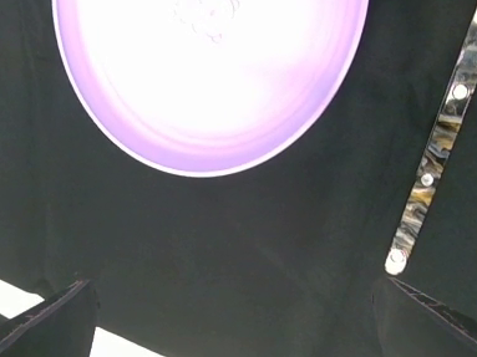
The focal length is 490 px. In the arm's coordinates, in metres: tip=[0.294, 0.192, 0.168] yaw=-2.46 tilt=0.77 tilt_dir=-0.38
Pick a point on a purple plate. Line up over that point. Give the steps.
Purple plate: at (209, 40)
Where the gripper would land: (352, 206)
Offset right in the image ≈ -0.093 m
Offset up in the image ≈ 0.100 m
Image right, in the arm's axes = (cos(yaw), sin(yaw)) = (cos(-2.46), sin(-2.46)) = (-0.777, -0.630)
Image up, in the arm's axes = (-sin(yaw), cos(yaw)) = (0.630, -0.777)
Move = offset right * image right + offset up * image up = -0.093 * (-0.777, -0.630) + 0.100 * (0.630, -0.777) = (0.135, -0.019) m
Goal = tip + move = (0.294, 0.192) + (0.135, -0.019) = (0.429, 0.173) m
Length of the move = sqrt(0.135^2 + (-0.019)^2) = 0.136 m
Lined up before the move (within 0.02 m)? 0.136 >= 0.02, so no
